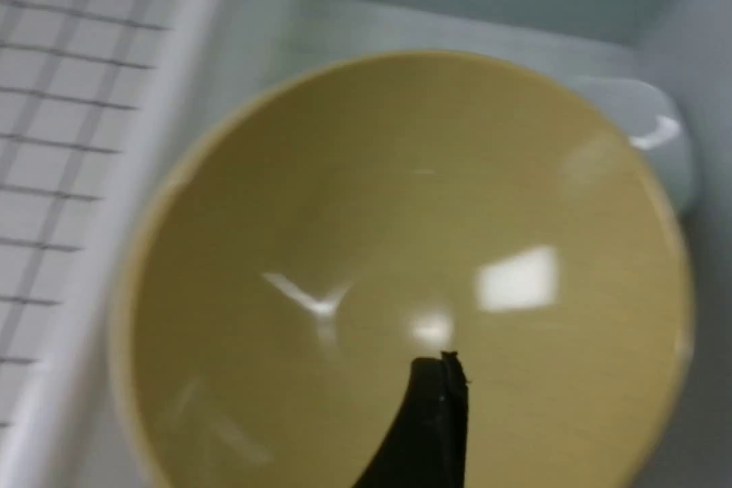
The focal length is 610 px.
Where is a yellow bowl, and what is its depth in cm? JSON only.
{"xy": [384, 272], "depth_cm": 33.8}
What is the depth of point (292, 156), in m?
0.293
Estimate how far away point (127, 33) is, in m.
0.506
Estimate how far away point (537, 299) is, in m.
0.308
